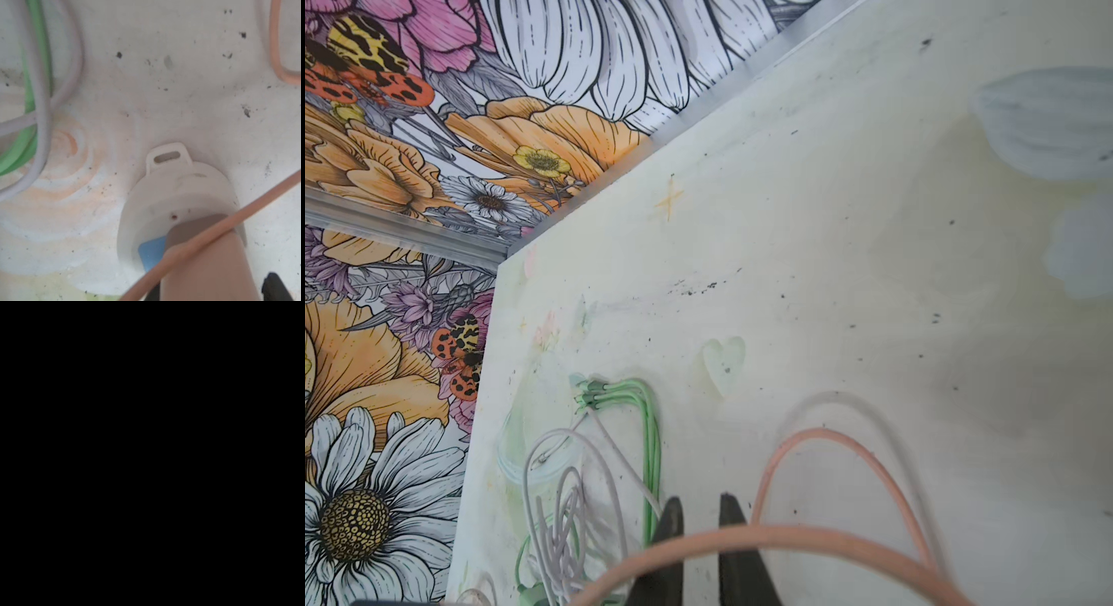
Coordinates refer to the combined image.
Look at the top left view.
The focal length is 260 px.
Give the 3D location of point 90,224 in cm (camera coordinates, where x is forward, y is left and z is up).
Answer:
(13.7, 2.6, -3.3)

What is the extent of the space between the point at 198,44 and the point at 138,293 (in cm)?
8.7

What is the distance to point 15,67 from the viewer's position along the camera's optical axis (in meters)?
0.117

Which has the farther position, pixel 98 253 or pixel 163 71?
pixel 98 253

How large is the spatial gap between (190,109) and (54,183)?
0.223ft

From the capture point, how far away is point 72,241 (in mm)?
141

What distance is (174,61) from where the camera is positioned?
4.29 inches

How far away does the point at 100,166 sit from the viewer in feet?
0.417

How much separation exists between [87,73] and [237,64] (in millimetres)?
62

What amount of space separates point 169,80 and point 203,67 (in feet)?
0.050

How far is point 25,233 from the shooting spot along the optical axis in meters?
0.141

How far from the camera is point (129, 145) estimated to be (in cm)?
12.3

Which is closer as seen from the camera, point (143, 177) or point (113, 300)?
point (143, 177)

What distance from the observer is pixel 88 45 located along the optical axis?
111 millimetres

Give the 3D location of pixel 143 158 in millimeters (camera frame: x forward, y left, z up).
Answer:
(124, 2, -4)

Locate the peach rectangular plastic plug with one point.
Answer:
(215,300)

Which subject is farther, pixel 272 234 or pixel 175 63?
pixel 272 234

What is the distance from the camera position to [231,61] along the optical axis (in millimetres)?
106
